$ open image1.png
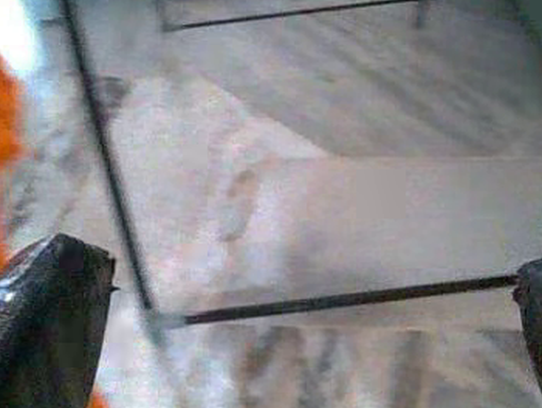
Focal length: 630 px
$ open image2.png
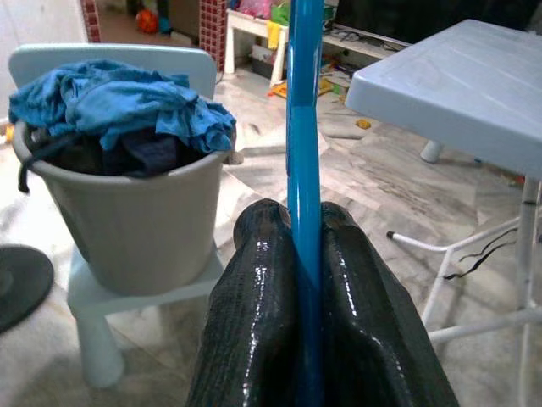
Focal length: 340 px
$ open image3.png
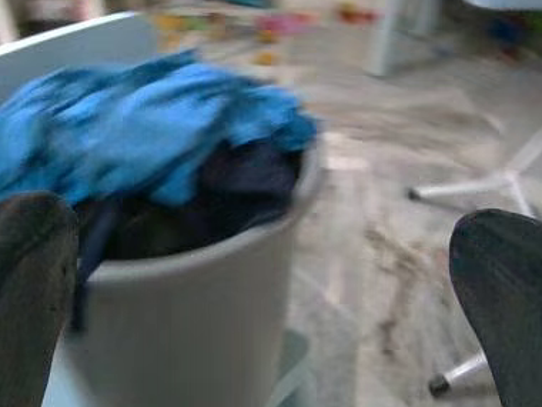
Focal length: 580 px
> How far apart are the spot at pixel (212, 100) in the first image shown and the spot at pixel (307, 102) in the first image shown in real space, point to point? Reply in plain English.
Roughly 16.5 cm in a straight line.
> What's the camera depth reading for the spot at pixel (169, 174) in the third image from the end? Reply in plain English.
Approximately 102.4 cm.
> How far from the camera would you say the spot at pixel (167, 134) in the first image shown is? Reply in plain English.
Depth: 107.4 cm.
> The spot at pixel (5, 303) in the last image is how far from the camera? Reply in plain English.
Around 6.8 cm.
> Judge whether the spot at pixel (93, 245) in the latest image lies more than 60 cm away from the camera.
no
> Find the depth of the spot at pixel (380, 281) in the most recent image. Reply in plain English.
About 122.4 cm from the camera.
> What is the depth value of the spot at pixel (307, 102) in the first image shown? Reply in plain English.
About 109.3 cm.
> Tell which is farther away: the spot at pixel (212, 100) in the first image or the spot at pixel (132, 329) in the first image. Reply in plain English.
the spot at pixel (212, 100) in the first image
